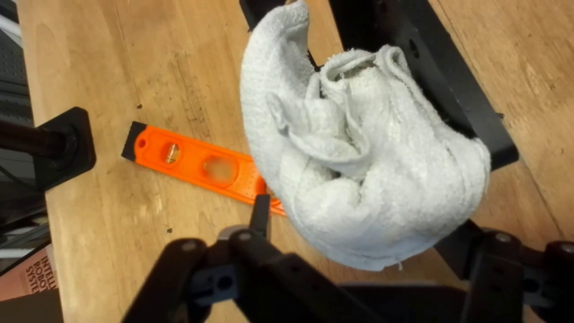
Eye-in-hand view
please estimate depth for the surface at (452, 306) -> Approximately 8.6 cm.
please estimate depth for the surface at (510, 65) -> Approximately 25.3 cm.
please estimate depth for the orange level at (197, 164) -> Approximately 30.6 cm.
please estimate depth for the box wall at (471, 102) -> Approximately 13.1 cm.
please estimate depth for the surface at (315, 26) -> Approximately 30.8 cm.
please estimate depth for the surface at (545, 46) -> Approximately 24.7 cm.
